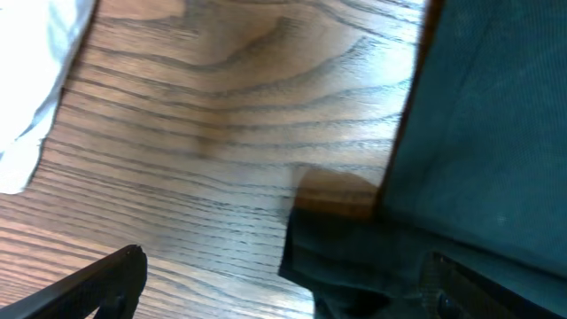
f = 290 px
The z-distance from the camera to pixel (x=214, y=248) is 141mm.
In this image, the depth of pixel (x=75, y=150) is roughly 130mm.
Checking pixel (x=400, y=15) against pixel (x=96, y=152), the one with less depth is pixel (x=400, y=15).
